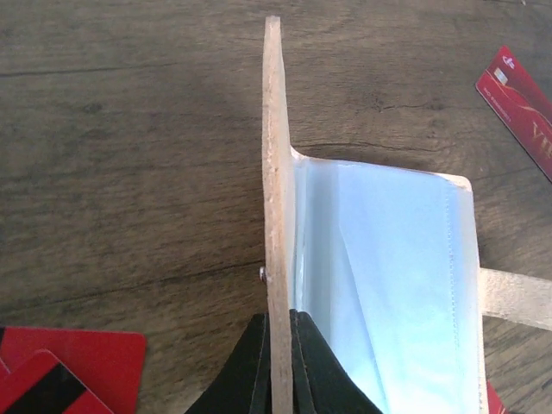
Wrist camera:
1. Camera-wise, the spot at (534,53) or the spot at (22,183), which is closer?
the spot at (22,183)
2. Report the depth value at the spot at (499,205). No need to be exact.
19 cm
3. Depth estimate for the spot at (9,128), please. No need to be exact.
10 cm
